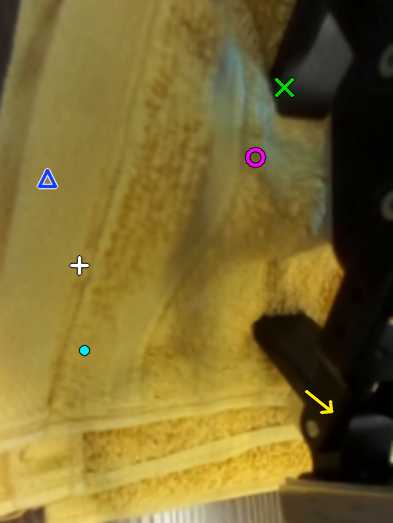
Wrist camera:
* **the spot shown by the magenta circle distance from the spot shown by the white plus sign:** 6.1 centimeters
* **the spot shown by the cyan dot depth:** 11.4 centimeters
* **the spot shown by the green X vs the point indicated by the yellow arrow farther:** the spot shown by the green X
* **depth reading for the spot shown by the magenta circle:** 12.5 centimeters
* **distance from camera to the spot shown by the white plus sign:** 11.2 centimeters
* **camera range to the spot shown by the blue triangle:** 10.9 centimeters
